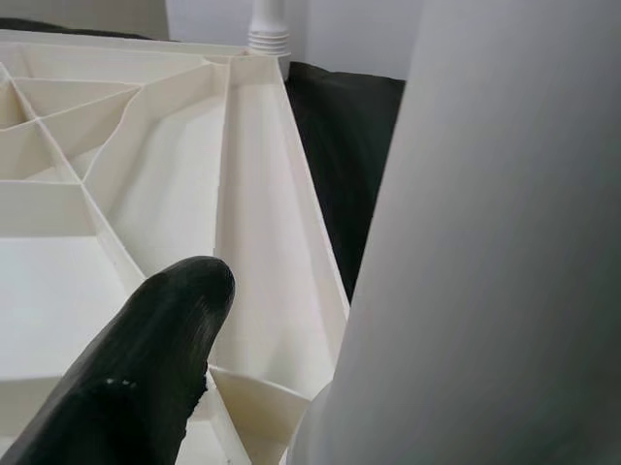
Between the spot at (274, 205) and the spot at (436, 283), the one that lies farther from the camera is the spot at (274, 205).
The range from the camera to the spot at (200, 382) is 0.076 m.
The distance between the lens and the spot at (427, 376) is 0.062 m.
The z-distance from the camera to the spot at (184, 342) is 0.069 m.
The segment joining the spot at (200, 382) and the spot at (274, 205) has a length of 0.144 m.
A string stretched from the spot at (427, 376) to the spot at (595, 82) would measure 0.048 m.
